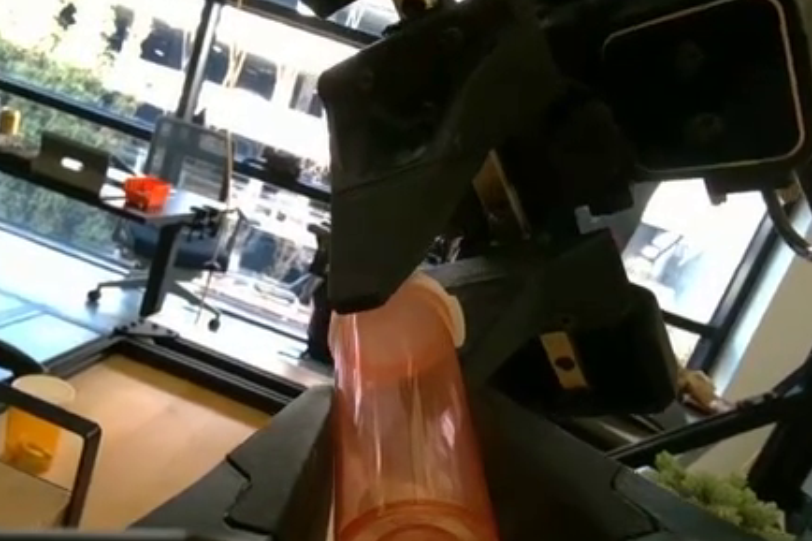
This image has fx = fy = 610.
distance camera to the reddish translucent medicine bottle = 3.5 inches.
